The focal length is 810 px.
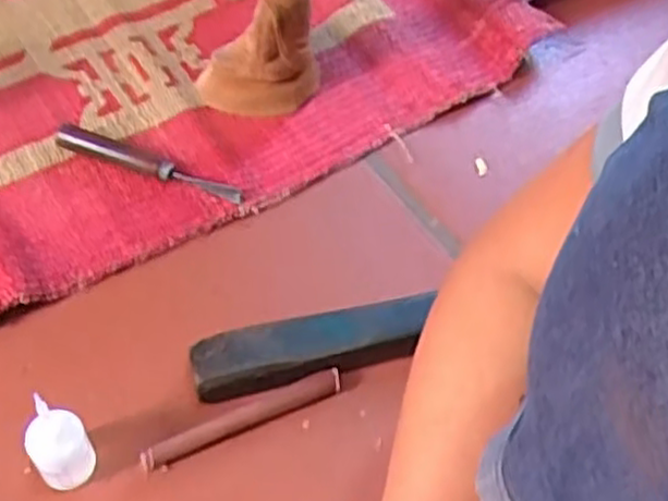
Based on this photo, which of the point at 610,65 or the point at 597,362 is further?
the point at 610,65

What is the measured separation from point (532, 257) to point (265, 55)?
411 millimetres

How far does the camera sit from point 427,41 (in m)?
0.797

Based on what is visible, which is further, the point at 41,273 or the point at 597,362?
the point at 41,273

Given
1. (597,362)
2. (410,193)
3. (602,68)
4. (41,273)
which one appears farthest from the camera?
(602,68)

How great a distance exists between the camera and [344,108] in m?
0.748

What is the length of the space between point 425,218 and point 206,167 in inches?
7.60

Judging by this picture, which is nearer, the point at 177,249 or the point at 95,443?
the point at 95,443

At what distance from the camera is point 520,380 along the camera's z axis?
33.5 centimetres

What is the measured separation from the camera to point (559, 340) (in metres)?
0.207

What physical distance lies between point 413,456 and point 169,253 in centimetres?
35.4

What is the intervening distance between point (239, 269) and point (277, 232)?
4.4cm

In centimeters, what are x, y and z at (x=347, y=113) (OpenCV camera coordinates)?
(1.2, -12.6, 74.7)

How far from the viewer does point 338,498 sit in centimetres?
54.9

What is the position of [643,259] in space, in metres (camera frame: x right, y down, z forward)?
(0.060, 0.002, 0.159)

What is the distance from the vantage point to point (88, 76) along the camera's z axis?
756 millimetres

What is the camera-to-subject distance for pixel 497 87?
0.777m

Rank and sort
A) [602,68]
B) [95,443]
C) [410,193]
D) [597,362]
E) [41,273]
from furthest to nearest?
[602,68] > [410,193] > [41,273] > [95,443] > [597,362]

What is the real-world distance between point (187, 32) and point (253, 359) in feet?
1.279

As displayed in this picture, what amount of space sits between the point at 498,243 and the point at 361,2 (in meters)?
0.529

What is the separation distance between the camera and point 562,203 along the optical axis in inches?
13.37

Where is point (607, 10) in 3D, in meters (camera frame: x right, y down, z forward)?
(0.282, -0.248, 0.851)

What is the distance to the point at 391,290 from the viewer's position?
0.681 meters
